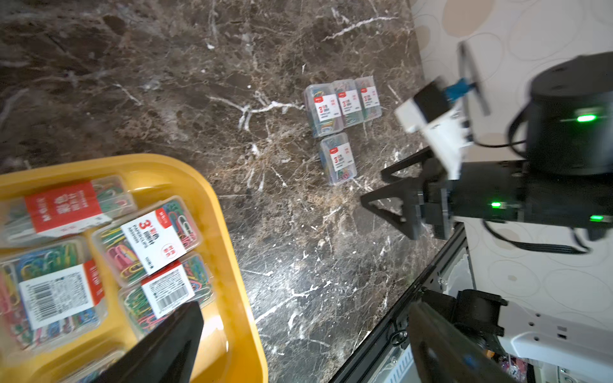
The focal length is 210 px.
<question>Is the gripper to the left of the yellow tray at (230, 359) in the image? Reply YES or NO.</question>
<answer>NO.</answer>
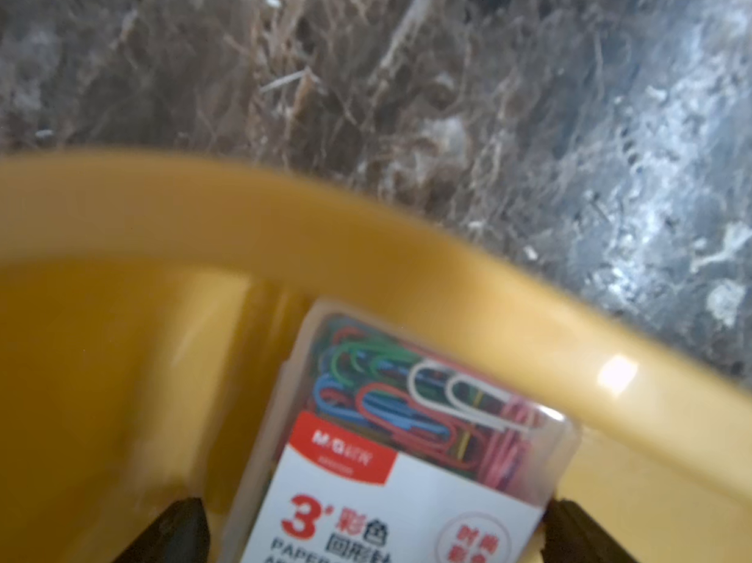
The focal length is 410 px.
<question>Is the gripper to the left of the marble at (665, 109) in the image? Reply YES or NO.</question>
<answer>YES.</answer>
